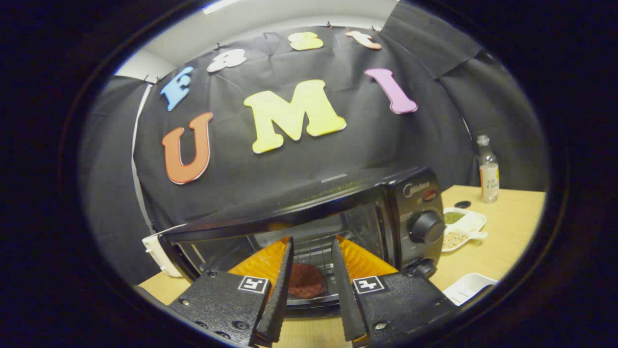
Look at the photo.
Input: how far away is the surface at (405, 183) from the camera in this shot
Output: 9.7 centimetres
Input: Distance from camera: which is greater, the surface at (238, 244) or the surface at (320, 63)?
Output: the surface at (320, 63)
Input: Determine whether the surface at (362, 91) is positioned at a distance of less than 100 centimetres from the camera. Reply YES or NO.
Output: YES
Input: Which sits further from the lens, the surface at (239, 274) or the surface at (242, 153)?
Output: the surface at (242, 153)
